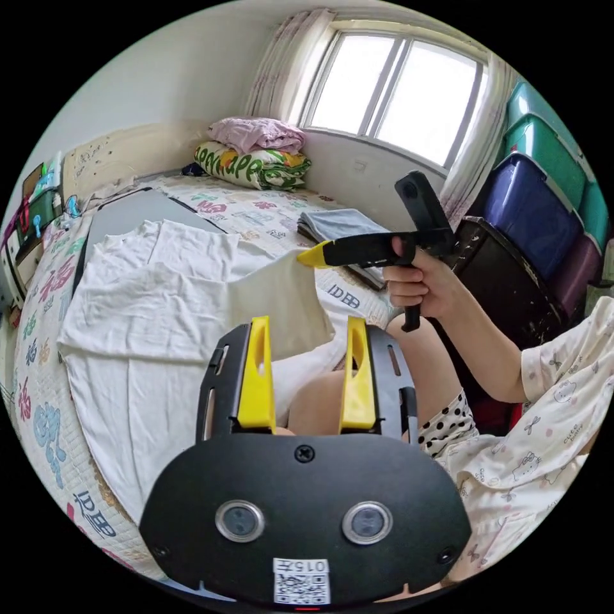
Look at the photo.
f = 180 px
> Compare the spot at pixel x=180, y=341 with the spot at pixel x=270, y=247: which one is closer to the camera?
The spot at pixel x=180, y=341.
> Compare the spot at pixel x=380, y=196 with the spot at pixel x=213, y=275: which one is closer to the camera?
The spot at pixel x=213, y=275.
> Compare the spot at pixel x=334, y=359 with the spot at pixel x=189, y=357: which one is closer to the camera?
The spot at pixel x=189, y=357.
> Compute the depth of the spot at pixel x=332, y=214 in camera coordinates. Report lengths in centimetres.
About 97.4 cm.
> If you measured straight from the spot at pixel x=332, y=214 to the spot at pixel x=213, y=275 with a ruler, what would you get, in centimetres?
About 79.8 cm.
